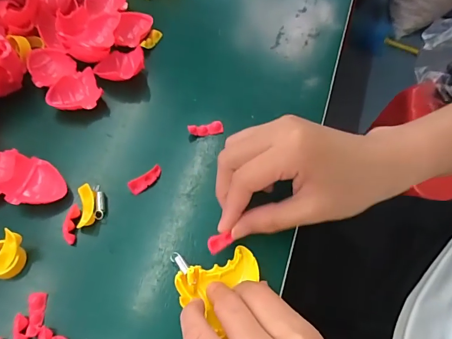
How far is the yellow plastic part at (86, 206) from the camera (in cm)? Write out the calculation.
Endpoints: (86, 183), (86, 227)
True size ~ 3.3 cm
Apparent size = 227 - 183 = 44 px
Focal length ~ 360 px
Depth = focal length * true size / apparent size = 360 * 3.3 / 44 = 27.0 cm
